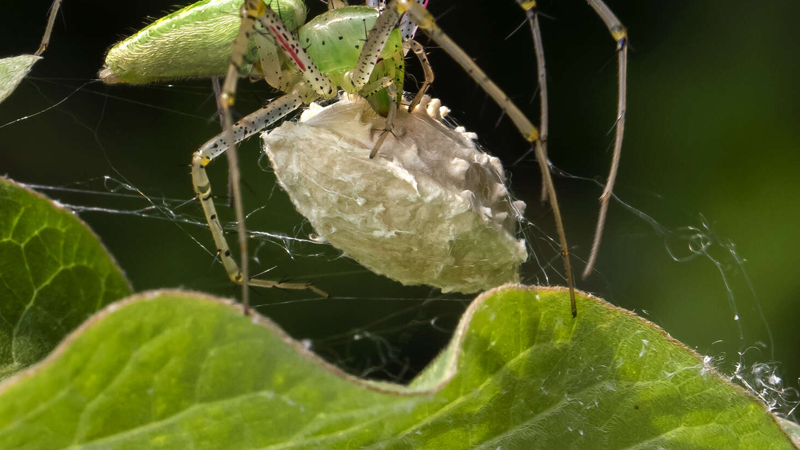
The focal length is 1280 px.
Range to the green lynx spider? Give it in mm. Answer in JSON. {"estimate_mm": 64}
